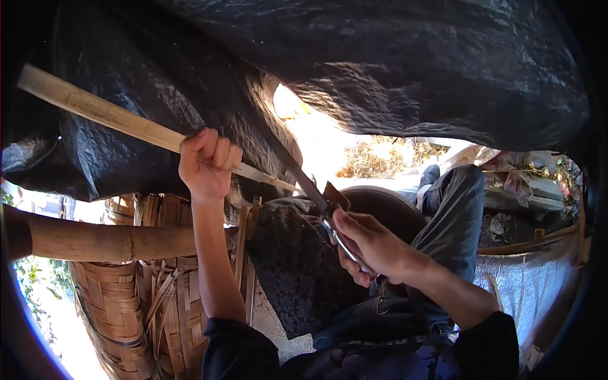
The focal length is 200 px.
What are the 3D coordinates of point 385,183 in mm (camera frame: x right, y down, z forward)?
(452, 9, 967)

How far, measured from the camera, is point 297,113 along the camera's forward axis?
1.393 m

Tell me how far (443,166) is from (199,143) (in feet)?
3.665

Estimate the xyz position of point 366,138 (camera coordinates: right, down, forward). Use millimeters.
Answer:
(394, -257, 1087)

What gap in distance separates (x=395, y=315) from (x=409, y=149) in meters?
0.976

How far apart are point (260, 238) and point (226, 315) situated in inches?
10.47

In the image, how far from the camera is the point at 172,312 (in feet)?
1.359

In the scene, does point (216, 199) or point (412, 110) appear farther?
point (412, 110)

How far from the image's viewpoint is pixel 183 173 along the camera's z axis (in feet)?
0.592

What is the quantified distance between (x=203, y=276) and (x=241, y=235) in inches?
14.87

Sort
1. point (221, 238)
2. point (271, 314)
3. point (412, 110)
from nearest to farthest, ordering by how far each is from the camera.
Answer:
point (221, 238)
point (412, 110)
point (271, 314)

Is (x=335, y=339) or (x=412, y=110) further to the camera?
(x=412, y=110)

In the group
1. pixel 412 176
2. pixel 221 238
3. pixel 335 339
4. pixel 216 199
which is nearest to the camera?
pixel 216 199

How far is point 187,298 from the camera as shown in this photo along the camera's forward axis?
473 millimetres

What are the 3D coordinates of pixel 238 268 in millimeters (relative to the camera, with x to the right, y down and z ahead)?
(-217, 303, 612)

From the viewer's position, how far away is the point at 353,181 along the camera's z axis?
104.1 centimetres

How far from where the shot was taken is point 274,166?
0.704m

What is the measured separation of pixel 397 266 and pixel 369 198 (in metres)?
0.570

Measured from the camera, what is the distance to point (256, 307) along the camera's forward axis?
576mm

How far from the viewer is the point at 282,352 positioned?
48.9 centimetres

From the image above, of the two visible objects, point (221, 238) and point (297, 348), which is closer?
point (221, 238)

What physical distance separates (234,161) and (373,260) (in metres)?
0.200

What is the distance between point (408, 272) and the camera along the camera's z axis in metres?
0.173
